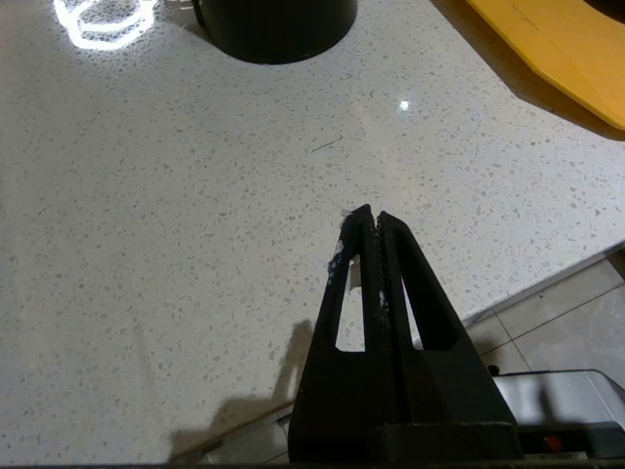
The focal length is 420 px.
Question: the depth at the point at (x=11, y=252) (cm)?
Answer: about 29.0 cm

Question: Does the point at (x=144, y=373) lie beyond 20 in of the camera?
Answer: nope

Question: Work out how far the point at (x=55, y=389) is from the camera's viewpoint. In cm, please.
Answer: about 24.6 cm

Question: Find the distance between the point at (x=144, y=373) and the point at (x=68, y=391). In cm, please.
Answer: about 4.3 cm

